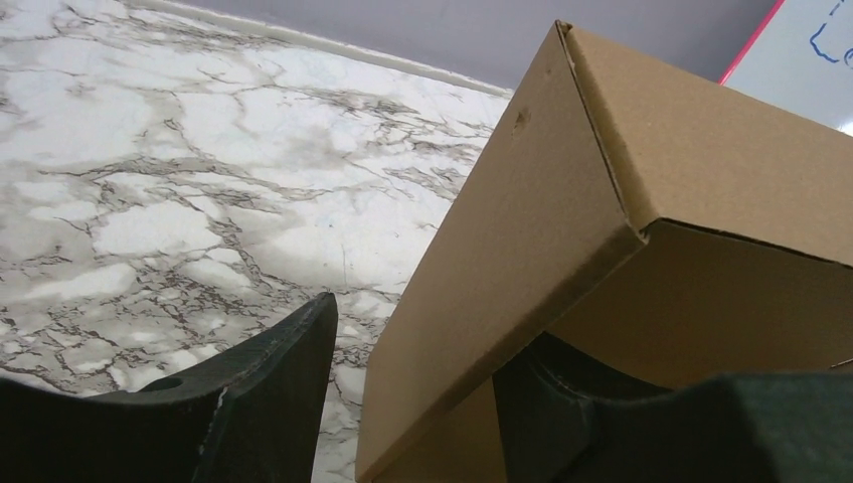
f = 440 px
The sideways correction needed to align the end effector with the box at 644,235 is 4 cm right.
